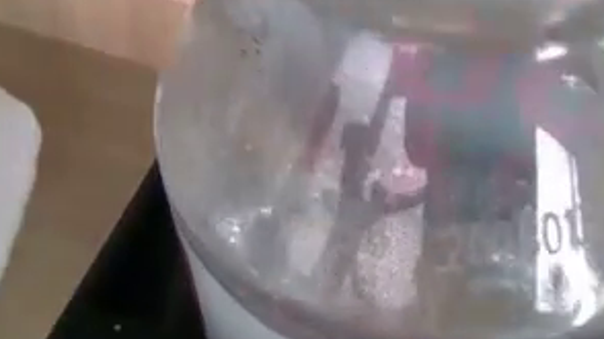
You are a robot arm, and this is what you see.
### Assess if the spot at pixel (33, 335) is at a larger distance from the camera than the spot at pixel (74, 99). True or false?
false

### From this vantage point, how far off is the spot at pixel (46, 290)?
approx. 509 mm

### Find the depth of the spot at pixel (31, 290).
approx. 508 mm

